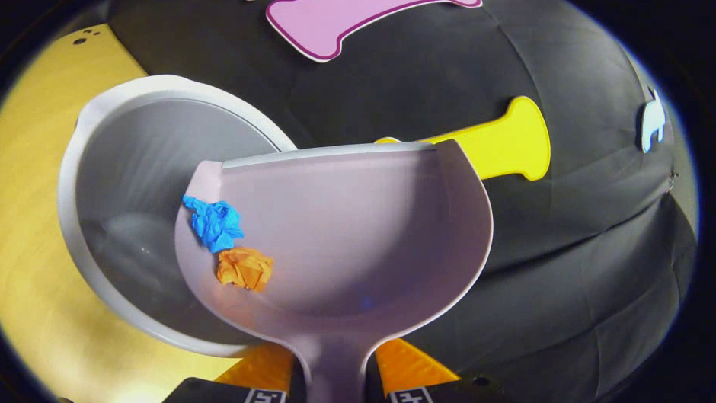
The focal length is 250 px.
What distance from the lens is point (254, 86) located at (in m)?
0.302

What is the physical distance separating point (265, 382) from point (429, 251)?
12.2 cm

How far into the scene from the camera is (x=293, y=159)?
0.555 feet

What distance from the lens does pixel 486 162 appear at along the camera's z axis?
1.133 feet

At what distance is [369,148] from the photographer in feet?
0.567

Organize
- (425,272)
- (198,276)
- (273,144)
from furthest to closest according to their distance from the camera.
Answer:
(273,144) > (425,272) > (198,276)

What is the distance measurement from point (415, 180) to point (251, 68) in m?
0.302

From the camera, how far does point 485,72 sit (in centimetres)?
25.9

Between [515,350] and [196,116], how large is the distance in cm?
81.3

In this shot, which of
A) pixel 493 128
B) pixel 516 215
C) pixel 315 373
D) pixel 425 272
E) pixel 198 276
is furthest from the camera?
pixel 516 215

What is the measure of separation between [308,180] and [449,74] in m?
0.261

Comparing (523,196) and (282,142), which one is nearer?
(282,142)

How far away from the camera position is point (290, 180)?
16.4 cm

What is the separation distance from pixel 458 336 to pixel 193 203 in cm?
62.2

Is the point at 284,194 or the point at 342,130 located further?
the point at 342,130

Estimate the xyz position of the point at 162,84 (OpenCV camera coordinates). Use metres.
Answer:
(-0.130, -0.098, 0.109)

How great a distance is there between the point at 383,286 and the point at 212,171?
0.152 metres

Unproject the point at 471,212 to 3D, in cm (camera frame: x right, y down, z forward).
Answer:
(6.9, 0.7, 13.8)

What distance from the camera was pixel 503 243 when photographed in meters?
0.438

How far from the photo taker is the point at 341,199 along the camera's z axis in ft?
0.520

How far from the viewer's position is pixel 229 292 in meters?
0.117

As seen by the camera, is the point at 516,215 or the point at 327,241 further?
the point at 516,215

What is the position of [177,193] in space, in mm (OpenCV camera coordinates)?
(-161, -12, 177)
